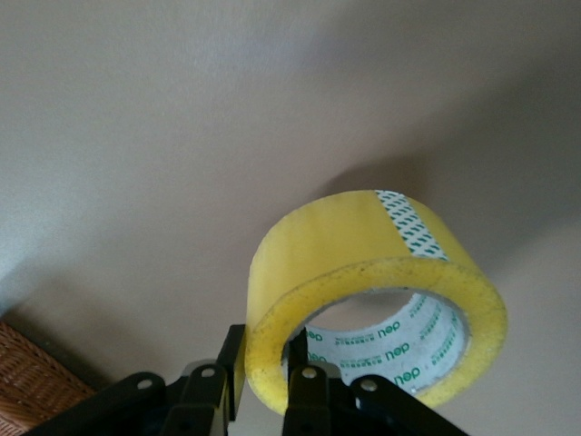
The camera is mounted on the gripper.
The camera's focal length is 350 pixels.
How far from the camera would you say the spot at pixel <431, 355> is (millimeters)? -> 167mm.
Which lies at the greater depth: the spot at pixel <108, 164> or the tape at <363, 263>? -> The spot at pixel <108, 164>.
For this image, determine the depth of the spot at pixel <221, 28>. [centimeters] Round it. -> 18cm.
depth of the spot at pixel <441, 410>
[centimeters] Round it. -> 30cm.
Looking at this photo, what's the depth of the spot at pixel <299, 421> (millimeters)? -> 88mm.
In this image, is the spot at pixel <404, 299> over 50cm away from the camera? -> No.
